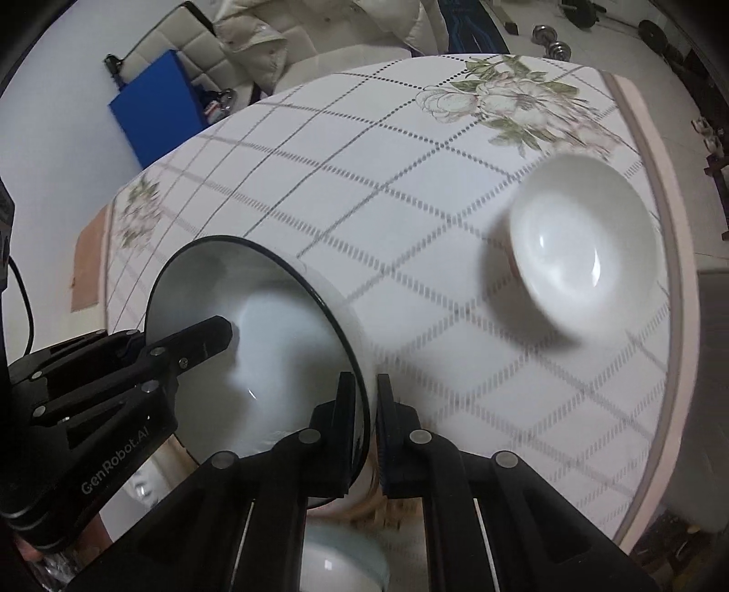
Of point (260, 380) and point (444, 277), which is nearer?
point (260, 380)

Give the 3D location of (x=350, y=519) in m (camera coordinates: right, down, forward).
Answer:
(-0.011, 0.197, 0.211)

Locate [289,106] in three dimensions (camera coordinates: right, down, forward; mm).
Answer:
(-74, -209, 227)

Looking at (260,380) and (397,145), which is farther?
(397,145)

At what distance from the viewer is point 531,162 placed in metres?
0.162

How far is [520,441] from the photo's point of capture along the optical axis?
16.8cm

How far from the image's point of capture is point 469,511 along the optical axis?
46mm

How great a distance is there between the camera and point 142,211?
314 millimetres

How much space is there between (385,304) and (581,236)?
6.22 inches

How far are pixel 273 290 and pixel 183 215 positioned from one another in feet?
0.814

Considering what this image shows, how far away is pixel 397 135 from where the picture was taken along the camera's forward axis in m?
0.194

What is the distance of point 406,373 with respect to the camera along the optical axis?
0.641ft

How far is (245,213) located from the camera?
9.45 inches

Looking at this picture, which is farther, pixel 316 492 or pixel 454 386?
pixel 454 386

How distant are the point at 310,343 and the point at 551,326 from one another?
0.158m

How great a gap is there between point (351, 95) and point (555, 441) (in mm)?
341

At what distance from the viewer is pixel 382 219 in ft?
0.654

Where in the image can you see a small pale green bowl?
(342,565)
